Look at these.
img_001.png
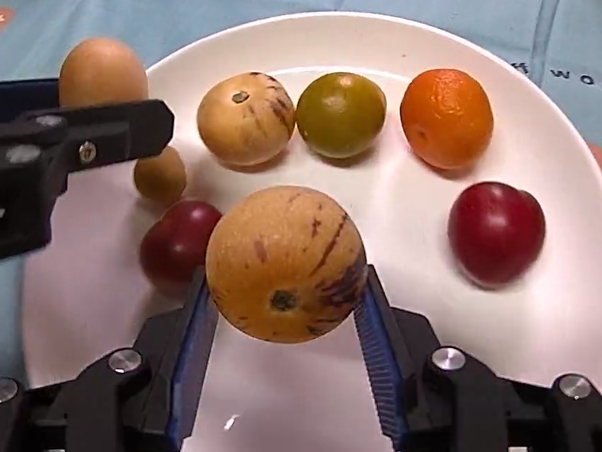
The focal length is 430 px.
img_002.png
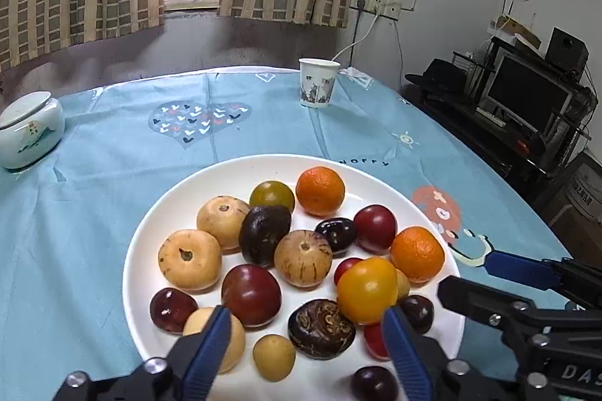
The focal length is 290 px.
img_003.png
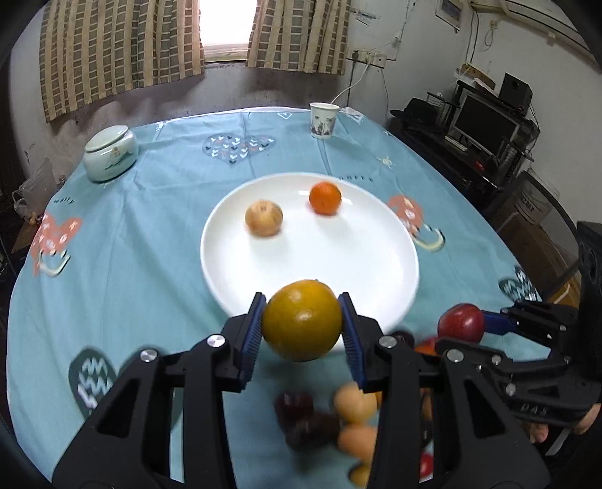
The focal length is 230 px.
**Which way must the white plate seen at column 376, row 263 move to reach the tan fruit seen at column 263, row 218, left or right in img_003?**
Left.

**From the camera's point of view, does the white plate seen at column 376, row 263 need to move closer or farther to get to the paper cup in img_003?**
Farther.

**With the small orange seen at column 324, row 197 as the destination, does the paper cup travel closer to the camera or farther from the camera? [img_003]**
Closer.

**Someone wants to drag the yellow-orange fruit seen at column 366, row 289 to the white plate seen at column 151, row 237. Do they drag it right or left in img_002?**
Left.

